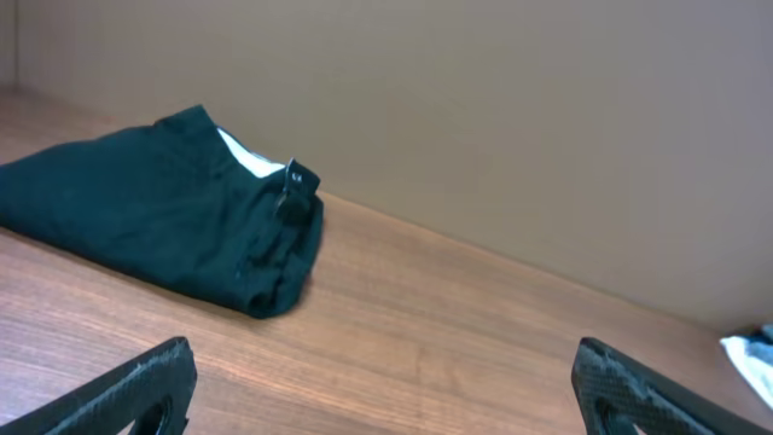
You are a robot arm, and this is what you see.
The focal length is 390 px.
How far would the fingers have to move in a straight line to touch the cloth at column 140, row 198? Roughly 366 millimetres.
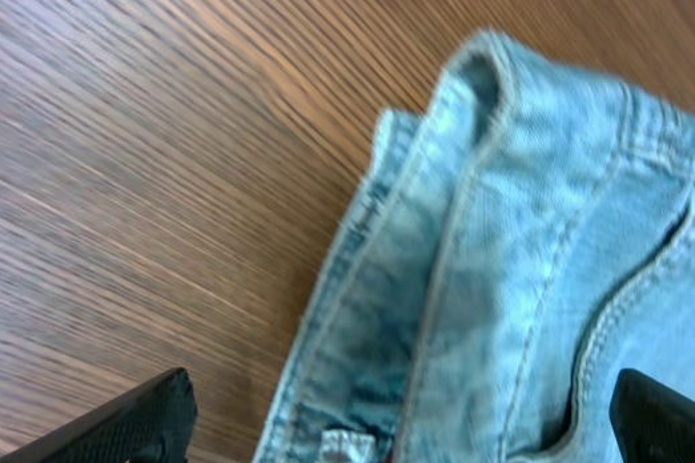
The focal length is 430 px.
How far would the fingers have to move in a straight line to touch the cloth at column 575, row 242? Roughly 113 millimetres.
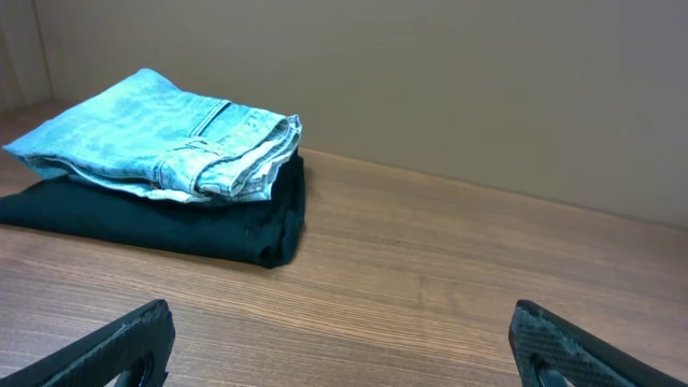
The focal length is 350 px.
How far would the fingers have to move in a straight line to touch the cloth at column 158, row 141? Roughly 346 millimetres.
